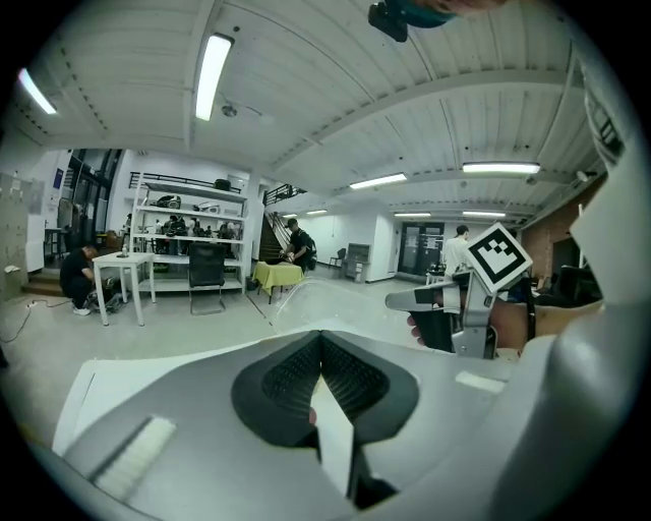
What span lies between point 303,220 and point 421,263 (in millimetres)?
5425

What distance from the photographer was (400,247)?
19.405 ft

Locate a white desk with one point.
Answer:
(122, 266)

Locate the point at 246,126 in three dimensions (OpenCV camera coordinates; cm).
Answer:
(-125.2, -219.9, 194.1)

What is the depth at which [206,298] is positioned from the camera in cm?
223.8

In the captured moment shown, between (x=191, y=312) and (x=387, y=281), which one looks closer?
(x=191, y=312)

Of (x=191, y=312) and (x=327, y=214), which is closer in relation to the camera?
(x=191, y=312)

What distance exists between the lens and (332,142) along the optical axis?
237.8 cm

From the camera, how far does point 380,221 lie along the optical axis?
16.915ft

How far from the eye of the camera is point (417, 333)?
19.3cm

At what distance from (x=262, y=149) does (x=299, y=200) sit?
314.0 centimetres

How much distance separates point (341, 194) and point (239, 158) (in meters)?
2.989

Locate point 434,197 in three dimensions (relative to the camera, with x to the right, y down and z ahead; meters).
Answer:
(3.452, -1.833, 3.881)

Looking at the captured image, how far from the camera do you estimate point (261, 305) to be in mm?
2417

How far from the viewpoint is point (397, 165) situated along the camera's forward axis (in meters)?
2.738

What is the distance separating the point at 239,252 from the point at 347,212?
4.187 meters

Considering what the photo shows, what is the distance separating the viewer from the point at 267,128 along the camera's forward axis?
203.8cm

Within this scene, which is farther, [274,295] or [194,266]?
[274,295]
